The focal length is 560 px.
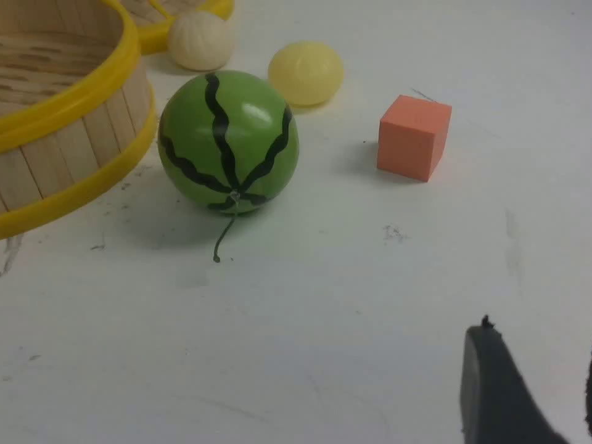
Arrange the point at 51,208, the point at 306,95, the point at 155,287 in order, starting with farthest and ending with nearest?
the point at 306,95 > the point at 51,208 > the point at 155,287

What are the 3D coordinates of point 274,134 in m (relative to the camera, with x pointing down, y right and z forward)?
(-0.045, -0.011, 0.287)

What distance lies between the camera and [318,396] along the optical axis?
240 millimetres

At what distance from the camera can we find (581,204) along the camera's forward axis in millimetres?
323

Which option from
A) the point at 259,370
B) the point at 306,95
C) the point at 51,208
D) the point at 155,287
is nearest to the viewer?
the point at 259,370

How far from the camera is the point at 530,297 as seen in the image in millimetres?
275

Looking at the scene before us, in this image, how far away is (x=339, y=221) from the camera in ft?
1.056

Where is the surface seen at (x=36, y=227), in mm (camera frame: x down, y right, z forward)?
(3, -147, 329)

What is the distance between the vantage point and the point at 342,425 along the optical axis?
230 millimetres

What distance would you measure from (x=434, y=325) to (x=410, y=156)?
0.117 metres

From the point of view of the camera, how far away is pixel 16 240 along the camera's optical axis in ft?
1.060

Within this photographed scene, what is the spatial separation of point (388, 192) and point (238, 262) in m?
0.105

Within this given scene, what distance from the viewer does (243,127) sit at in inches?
11.00

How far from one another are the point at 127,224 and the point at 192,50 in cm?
17.4

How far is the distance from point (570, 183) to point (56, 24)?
1.273 feet

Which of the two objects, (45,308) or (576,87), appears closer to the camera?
(45,308)

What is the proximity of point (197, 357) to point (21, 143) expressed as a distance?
144 millimetres

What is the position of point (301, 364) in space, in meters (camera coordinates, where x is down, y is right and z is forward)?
(0.064, 0.003, 0.253)

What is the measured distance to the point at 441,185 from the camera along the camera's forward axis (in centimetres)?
34.0

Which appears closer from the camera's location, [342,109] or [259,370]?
[259,370]

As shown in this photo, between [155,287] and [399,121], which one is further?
[399,121]

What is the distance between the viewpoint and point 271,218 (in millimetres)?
325

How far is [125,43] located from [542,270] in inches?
10.71
